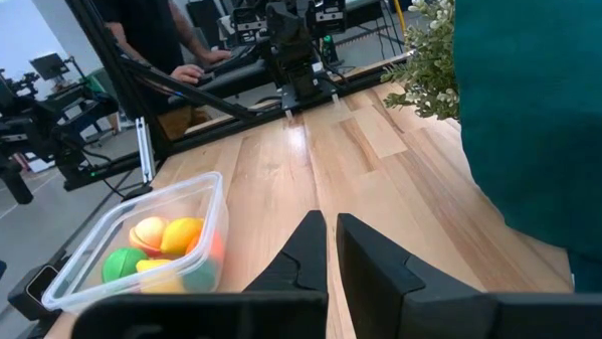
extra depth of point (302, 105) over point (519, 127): 527 millimeters
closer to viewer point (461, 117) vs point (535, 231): point (461, 117)
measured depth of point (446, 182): 363 millimeters
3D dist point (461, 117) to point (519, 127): 35 millimeters
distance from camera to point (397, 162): 428 millimeters
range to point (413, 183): 380 millimeters
